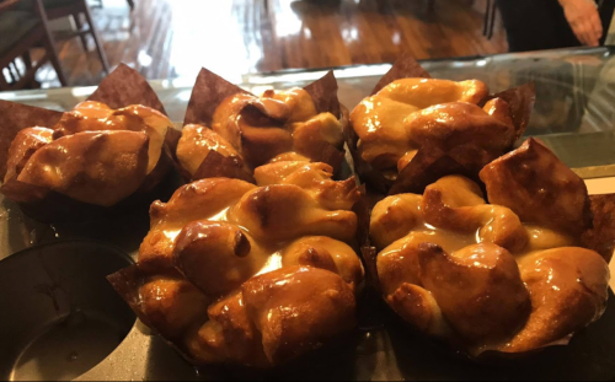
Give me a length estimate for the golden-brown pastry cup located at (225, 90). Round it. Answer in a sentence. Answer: Measured along its longest side, the golden-brown pastry cup located at (225, 90) is about 0.09 meters.
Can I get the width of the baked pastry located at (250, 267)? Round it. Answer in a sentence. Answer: The width of the baked pastry located at (250, 267) is 0.10 meters.
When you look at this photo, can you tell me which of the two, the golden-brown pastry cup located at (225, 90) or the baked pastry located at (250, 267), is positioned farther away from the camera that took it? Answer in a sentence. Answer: Looking at the golden-brown pastry cup located at (225, 90) and the baked pastry located at (250, 267), the one further back is the golden-brown pastry cup.
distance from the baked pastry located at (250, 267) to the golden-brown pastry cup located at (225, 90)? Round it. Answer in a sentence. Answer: The real-world distance between the baked pastry located at (250, 267) and the golden-brown pastry cup located at (225, 90) is approximately 0.15 meters.
